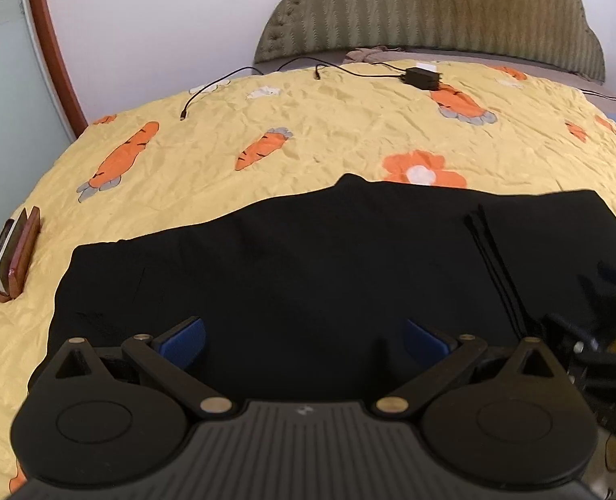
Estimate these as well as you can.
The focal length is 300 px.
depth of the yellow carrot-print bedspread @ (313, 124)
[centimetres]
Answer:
39.8 centimeters
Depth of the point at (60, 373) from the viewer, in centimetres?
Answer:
6.2 centimeters
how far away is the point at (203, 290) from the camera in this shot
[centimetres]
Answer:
20.9 centimeters
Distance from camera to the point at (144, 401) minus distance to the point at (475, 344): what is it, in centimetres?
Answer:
-3.3 centimeters
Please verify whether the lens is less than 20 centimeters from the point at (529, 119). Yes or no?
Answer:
no
